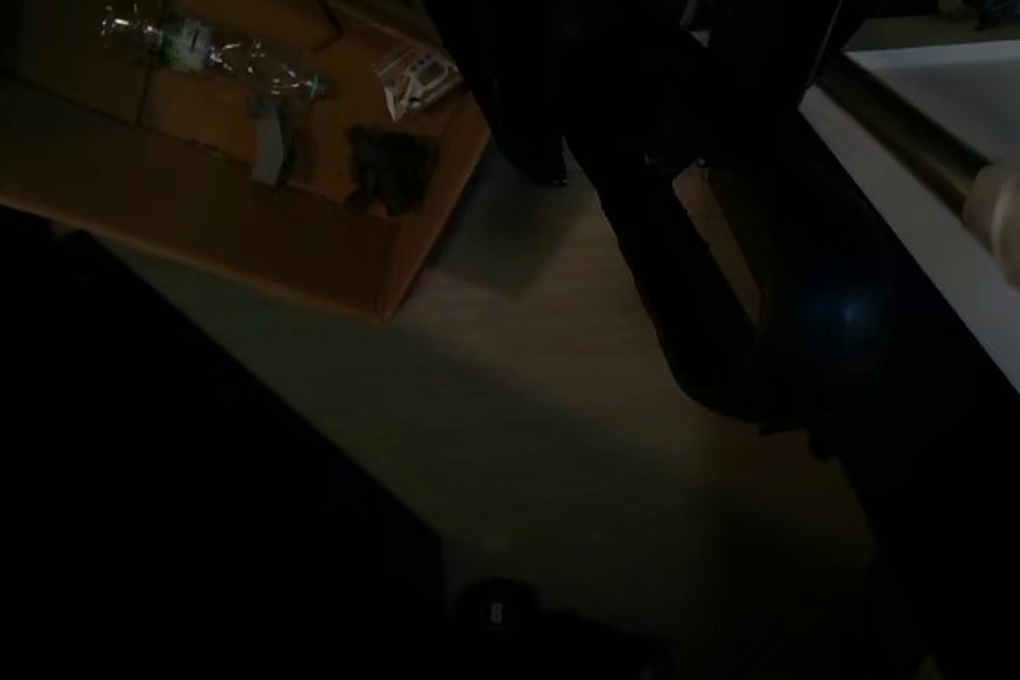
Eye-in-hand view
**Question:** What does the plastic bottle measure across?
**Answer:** I'd estimate 45 mm.

